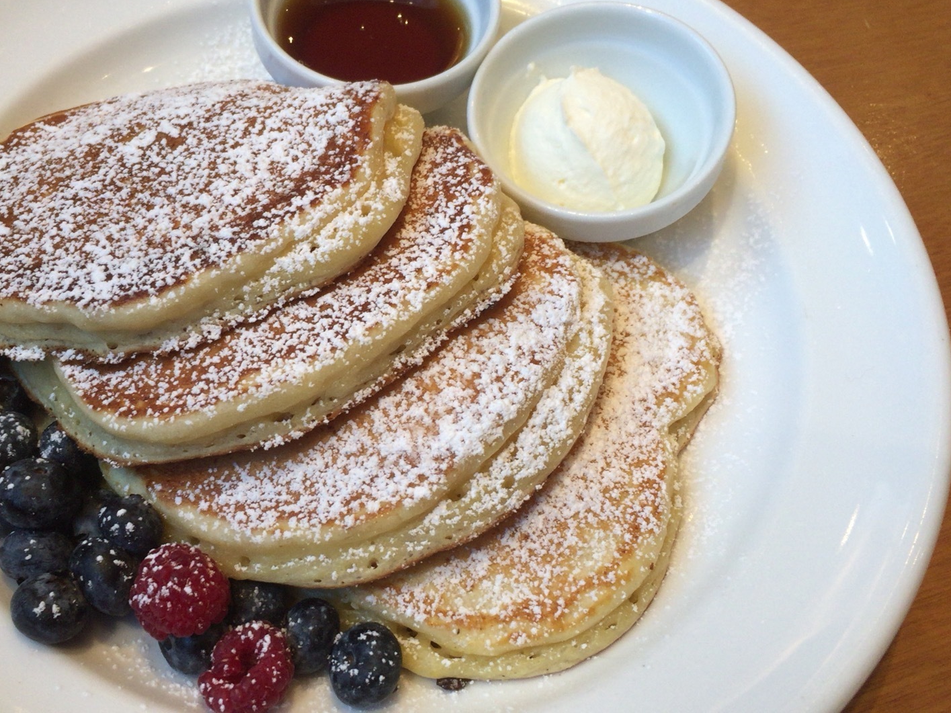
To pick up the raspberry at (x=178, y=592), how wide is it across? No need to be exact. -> 0.02 m
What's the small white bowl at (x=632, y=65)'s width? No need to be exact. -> 0.07 m
